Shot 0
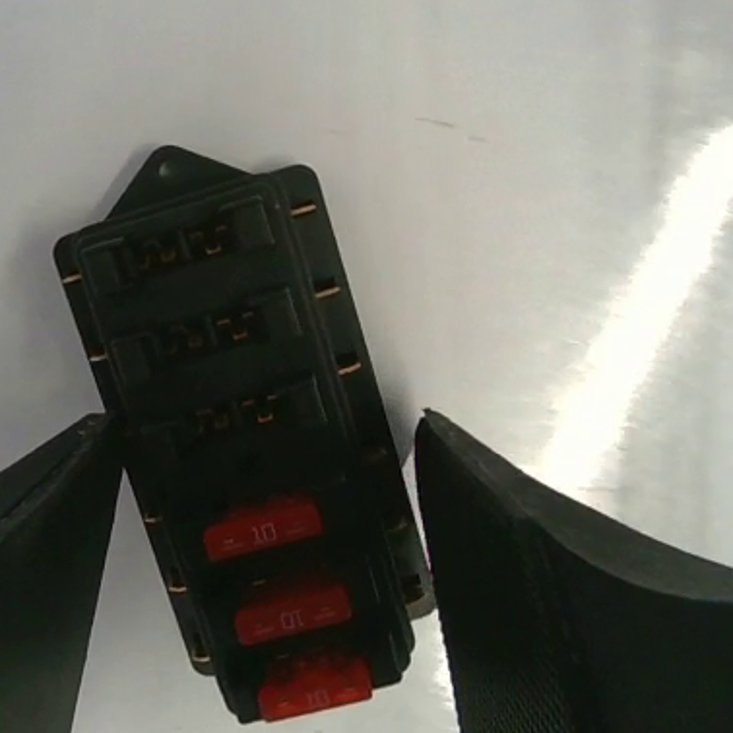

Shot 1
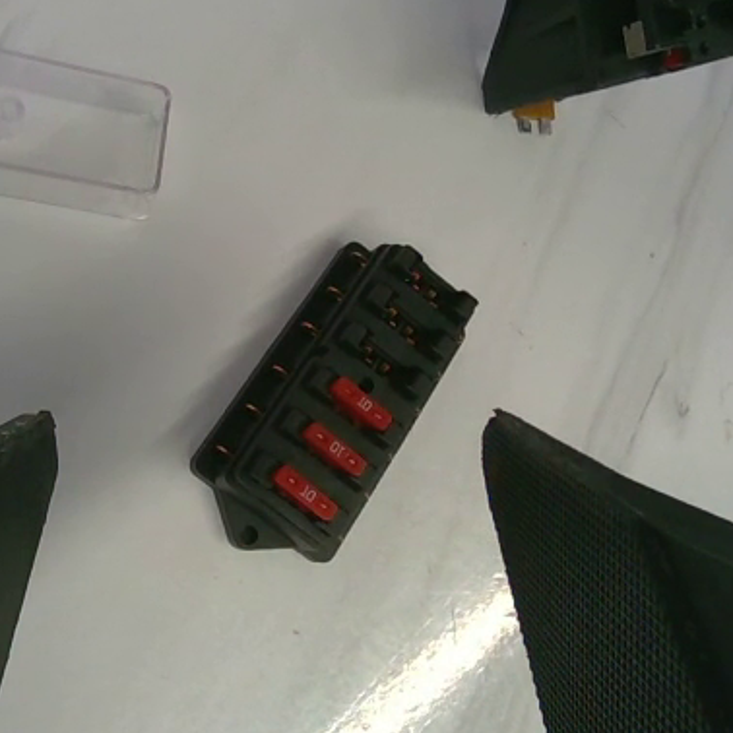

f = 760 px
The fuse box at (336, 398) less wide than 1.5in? No
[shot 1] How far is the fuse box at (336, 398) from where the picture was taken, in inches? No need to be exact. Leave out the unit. 9
